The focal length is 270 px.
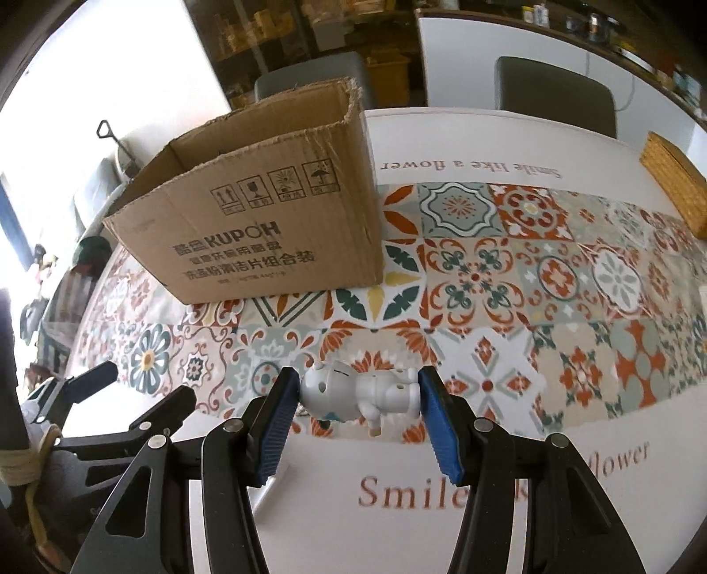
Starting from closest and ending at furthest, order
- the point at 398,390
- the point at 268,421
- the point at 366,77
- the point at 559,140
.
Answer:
1. the point at 268,421
2. the point at 398,390
3. the point at 559,140
4. the point at 366,77

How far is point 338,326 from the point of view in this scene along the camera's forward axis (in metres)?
0.233

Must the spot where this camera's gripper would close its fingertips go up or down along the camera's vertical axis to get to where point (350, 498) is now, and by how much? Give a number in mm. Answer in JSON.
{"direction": "down", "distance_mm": 105}

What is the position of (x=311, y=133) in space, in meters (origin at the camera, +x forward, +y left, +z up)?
(0.118, 0.024, 0.087)

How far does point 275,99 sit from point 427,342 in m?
0.272

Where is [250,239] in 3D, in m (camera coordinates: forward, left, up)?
(0.186, 0.079, 0.048)

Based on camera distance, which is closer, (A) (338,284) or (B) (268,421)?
(B) (268,421)

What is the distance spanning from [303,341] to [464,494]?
181 millimetres

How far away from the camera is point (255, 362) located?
0.231 meters

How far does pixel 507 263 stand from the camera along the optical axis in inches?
9.16

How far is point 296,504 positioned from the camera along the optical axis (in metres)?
0.163

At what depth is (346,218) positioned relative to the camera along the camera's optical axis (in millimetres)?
170

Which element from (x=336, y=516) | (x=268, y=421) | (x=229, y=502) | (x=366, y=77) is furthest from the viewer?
(x=366, y=77)

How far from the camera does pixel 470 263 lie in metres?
0.240

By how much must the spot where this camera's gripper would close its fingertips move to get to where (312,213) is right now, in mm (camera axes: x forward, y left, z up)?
(36, 30, 94)

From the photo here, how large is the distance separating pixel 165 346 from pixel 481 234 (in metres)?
0.375

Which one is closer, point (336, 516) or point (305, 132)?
point (305, 132)

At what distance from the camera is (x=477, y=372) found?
0.626ft

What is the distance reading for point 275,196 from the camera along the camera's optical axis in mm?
153

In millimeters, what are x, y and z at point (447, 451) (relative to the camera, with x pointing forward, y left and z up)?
(69, -27, -43)

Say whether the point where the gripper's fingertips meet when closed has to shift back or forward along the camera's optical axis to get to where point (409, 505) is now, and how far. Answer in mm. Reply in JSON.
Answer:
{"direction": "forward", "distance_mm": 22}

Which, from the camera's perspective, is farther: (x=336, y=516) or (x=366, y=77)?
(x=366, y=77)

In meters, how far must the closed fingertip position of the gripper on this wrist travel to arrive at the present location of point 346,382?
0.028

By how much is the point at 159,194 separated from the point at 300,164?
105mm

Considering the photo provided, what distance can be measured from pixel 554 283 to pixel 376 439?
214 millimetres

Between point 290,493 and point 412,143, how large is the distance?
0.469 metres

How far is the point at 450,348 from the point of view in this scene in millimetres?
205
